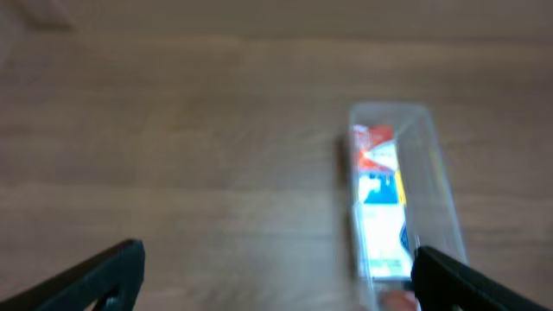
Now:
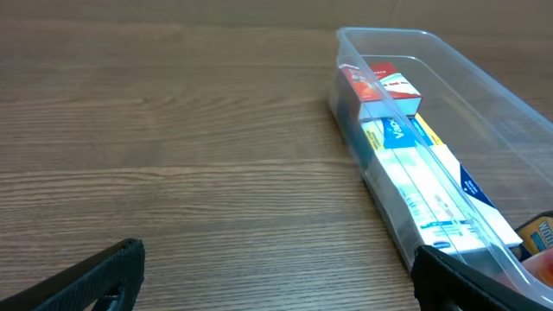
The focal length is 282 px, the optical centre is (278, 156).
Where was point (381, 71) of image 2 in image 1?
[379, 135]
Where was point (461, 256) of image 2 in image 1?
[376, 278]
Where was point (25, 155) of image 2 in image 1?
[160, 176]
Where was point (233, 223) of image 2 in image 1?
[268, 233]
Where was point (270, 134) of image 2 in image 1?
[298, 169]
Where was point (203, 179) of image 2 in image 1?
[254, 202]
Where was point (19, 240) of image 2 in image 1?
[170, 229]
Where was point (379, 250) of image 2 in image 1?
[343, 259]
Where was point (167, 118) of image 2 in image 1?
[233, 150]
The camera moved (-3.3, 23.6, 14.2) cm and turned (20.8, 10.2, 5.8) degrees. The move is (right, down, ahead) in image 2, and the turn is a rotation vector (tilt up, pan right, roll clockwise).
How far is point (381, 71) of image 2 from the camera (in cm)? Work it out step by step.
Same point in image 1: (379, 135)
Lens distortion: small
Without the rotation = (379, 135) rotated by (-20.8, -10.2, -5.8) degrees = (330, 231)
Parallax in y = 231 - 71 = 160 px
Pixels from centre = 231 - 156 = 75 px
Depth = (focal length * move down - pixels from centre * move ahead) / parallax = (282 * 23.6 - 75 * 14.2) / 160 = (6655.2 - 1065) / 160 = 5590.2 / 160 = 34.9 cm
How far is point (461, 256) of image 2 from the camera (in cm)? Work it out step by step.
Same point in image 1: (376, 278)
Lens distortion: small
Without the rotation = (376, 278) rotated by (-20.8, -10.2, -5.8) degrees = (359, 406)
Parallax in y = 406 - 256 = 150 px
Pixels from centre = 406 - 156 = 250 px
Depth = (focal length * move down - pixels from centre * move ahead) / parallax = (282 * 23.6 - 250 * 14.2) / 150 = (6655.2 - 3550) / 150 = 3105.2 / 150 = 20.7 cm
